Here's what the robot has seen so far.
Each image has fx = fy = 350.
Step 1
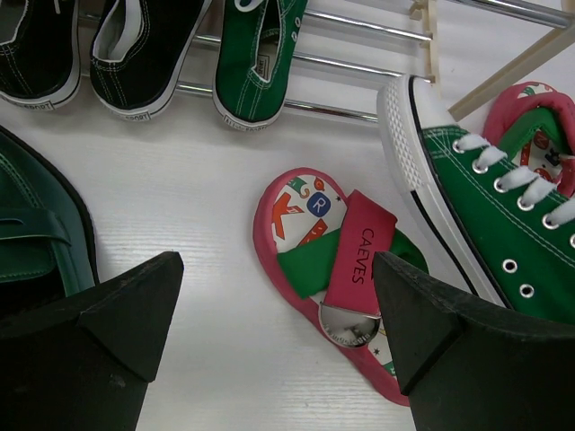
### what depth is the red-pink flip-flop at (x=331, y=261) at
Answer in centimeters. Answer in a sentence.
The depth of the red-pink flip-flop at (x=331, y=261) is 30.0 cm.

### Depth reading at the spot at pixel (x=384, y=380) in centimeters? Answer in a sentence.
The range from the camera to the spot at pixel (x=384, y=380) is 31.7 cm.

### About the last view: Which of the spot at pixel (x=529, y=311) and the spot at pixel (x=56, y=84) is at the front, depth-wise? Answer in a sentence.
Between the spot at pixel (x=529, y=311) and the spot at pixel (x=56, y=84), the one more in the foreground is the spot at pixel (x=529, y=311).

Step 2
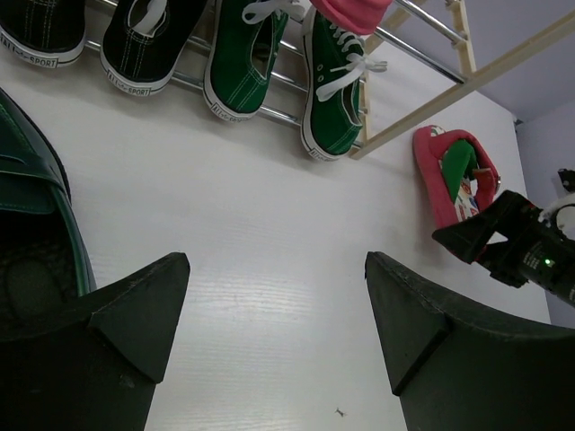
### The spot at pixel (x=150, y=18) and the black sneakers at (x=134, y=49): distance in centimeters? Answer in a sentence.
In the real scene, the spot at pixel (x=150, y=18) and the black sneakers at (x=134, y=49) are separated by 3.9 cm, point to point.

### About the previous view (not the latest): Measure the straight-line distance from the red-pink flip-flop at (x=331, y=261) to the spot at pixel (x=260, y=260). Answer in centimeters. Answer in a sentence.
Going straight from the red-pink flip-flop at (x=331, y=261) to the spot at pixel (x=260, y=260) covers 7.1 cm.

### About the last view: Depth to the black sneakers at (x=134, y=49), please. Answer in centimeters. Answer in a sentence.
The black sneakers at (x=134, y=49) have a depth from the camera of 28.9 cm.

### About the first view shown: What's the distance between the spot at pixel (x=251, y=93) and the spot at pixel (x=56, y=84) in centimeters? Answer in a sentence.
The 3D distance between the spot at pixel (x=251, y=93) and the spot at pixel (x=56, y=84) comes to 15.3 cm.

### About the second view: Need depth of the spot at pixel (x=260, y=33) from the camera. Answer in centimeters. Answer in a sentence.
The spot at pixel (x=260, y=33) lies at roughly 36.8 cm from the camera.

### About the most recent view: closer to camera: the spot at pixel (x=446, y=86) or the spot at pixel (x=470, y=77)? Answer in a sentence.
From the camera's viewpoint, the closer of the spot at pixel (x=446, y=86) and the spot at pixel (x=470, y=77) is the spot at pixel (x=470, y=77).

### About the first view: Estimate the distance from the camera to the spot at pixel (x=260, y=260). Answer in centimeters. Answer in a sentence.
The range from the camera to the spot at pixel (x=260, y=260) is 33.3 cm.

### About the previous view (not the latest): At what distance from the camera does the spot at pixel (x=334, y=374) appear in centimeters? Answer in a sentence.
The distance between the lens and the spot at pixel (x=334, y=374) is 33.8 cm.

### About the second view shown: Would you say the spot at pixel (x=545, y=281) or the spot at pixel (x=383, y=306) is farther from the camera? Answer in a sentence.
Of the spot at pixel (x=545, y=281) and the spot at pixel (x=383, y=306), the more remote from the camera is the spot at pixel (x=545, y=281).

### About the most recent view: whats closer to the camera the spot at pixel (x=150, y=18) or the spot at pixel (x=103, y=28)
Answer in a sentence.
From the camera's viewpoint, the closer of the spot at pixel (x=150, y=18) and the spot at pixel (x=103, y=28) is the spot at pixel (x=150, y=18).

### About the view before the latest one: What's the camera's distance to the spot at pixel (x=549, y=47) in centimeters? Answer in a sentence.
The picture puts the spot at pixel (x=549, y=47) at a depth of 25.3 cm.

